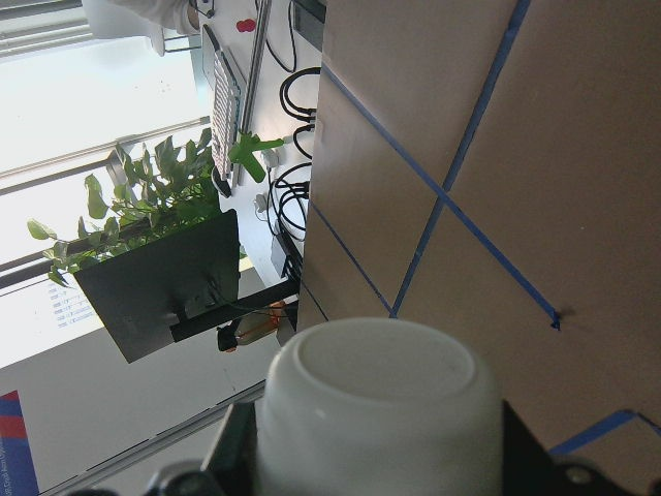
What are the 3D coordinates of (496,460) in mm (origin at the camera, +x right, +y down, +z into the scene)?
(41, 53, 121)

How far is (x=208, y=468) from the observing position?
0.370ft

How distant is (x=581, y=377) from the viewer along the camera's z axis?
1.324ft

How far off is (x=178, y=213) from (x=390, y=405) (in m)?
2.969

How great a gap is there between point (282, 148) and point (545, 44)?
2.437 ft

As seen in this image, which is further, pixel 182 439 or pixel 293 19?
pixel 182 439

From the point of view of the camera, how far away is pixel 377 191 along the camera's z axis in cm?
58.0

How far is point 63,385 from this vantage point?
234.0cm

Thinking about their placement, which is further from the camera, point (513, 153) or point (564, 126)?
point (513, 153)

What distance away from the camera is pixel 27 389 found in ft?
7.613

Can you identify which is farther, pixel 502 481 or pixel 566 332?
pixel 566 332

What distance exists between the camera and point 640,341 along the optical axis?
1.120 ft

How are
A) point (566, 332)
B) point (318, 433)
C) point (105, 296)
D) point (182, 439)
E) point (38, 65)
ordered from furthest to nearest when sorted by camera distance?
point (38, 65), point (182, 439), point (105, 296), point (566, 332), point (318, 433)

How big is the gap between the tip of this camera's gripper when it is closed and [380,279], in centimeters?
50.2

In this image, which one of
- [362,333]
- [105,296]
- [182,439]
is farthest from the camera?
[182,439]

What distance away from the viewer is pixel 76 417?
2.254m

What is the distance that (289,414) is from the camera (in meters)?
0.123

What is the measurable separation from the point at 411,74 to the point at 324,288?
1.595 ft

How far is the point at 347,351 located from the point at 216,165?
4.564 feet

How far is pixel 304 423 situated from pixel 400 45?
1.337 ft

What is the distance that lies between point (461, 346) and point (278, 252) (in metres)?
1.083

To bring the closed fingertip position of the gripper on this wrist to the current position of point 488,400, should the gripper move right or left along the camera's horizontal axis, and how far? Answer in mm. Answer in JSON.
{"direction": "right", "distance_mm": 28}

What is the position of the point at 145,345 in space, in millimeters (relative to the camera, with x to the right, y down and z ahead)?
(-462, 240, 1182)

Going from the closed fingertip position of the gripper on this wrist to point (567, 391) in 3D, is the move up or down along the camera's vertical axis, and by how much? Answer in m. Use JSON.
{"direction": "down", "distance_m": 0.069}

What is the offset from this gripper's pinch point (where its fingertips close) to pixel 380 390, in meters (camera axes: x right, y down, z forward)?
(0.001, -0.021, -0.035)

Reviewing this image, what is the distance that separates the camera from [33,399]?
2.291 m

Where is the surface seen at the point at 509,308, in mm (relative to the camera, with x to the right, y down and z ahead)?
(166, 57, 451)
